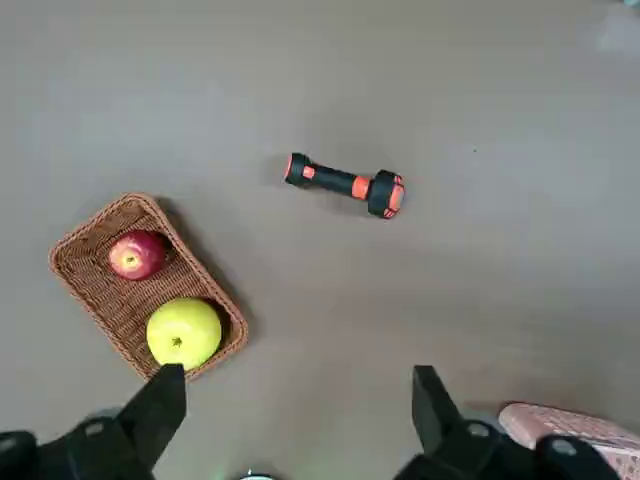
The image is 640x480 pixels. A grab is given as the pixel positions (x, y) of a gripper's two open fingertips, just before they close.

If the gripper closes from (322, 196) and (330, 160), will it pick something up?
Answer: Yes

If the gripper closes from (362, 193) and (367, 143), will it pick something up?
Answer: No

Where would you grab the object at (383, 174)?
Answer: [[340, 201], [347, 165]]

